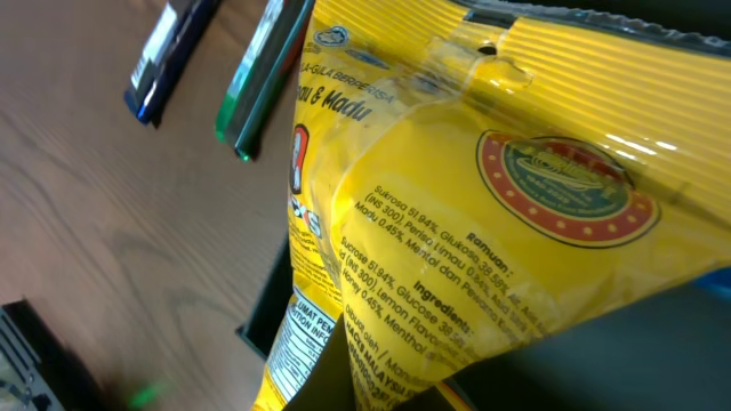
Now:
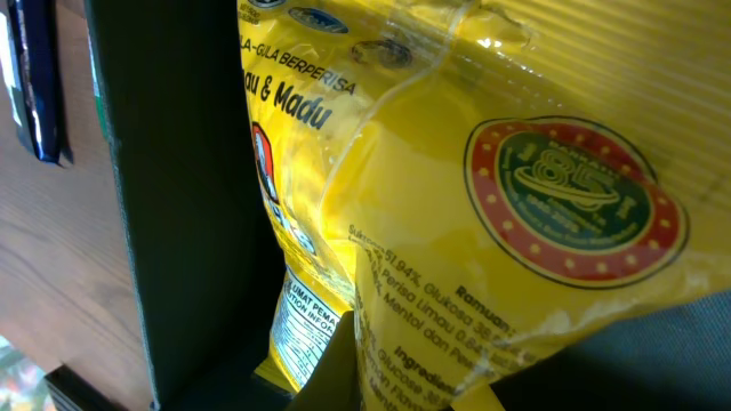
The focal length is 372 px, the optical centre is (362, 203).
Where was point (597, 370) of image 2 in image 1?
[524, 382]
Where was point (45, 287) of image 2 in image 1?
[53, 221]
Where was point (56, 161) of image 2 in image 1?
[146, 123]
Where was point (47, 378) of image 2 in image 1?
[4, 308]
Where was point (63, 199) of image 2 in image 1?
[127, 153]
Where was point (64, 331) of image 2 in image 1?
[48, 267]
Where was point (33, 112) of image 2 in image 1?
[154, 82]
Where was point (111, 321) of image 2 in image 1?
[114, 269]
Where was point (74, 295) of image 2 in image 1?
[85, 236]
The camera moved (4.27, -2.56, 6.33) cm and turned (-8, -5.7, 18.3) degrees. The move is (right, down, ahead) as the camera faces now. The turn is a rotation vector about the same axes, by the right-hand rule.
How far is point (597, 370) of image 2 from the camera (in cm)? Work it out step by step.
In image 1: (524, 382)
Lens distortion: small
Without the rotation = (524, 382) rotated by (8, 5.7, -18.3) degrees = (602, 266)
Shift in y = 266 - 370 = -104 px
Pixels from centre = 266 - 203 = 63 px
Depth = (focal length * move down - pixels from centre * move ahead) / shift = (372 * (-2.56) - 63 * 6.33) / (-104) = (-952.32 - 398.79) / (-104) = -1351.11 / (-104) = 13.0 cm
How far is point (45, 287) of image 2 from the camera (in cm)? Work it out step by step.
In image 1: (53, 221)
Lens distortion: small
Without the rotation = (53, 221) rotated by (8, 5.7, -18.3) degrees = (125, 253)
Shift in x = 125 - 45 = 80 px
Pixels from centre = 125 - 362 = -237 px
Depth = (focal length * move right - pixels from centre * move ahead) / shift = (372 * 4.27 - (-237) * 6.33) / 80 = (1588.44 - (-1500.21)) / 80 = 3088.65 / 80 = 38.6 cm
